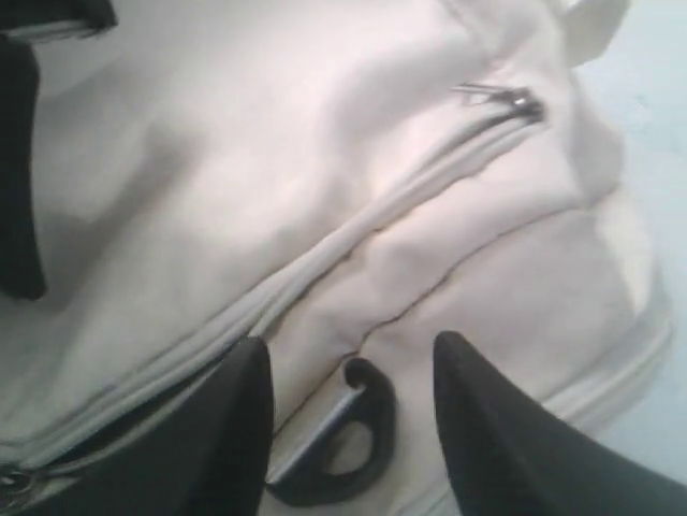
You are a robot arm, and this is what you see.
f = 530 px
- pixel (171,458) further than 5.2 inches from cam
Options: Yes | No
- No
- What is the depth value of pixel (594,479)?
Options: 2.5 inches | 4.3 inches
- 2.5 inches
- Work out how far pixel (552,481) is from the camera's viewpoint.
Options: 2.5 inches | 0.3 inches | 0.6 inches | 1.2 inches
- 2.5 inches
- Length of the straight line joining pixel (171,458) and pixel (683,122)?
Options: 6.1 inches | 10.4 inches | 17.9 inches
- 17.9 inches
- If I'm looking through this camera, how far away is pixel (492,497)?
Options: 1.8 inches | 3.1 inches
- 3.1 inches
